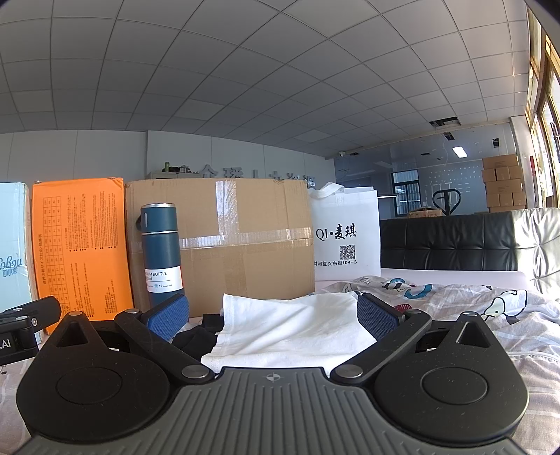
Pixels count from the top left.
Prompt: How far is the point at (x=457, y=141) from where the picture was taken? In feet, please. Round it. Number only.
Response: 14

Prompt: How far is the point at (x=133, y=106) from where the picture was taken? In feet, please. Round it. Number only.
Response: 9

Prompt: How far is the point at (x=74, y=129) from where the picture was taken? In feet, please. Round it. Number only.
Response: 9

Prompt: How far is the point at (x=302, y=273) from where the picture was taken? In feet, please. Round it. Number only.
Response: 2

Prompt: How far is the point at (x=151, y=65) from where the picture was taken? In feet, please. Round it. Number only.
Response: 7

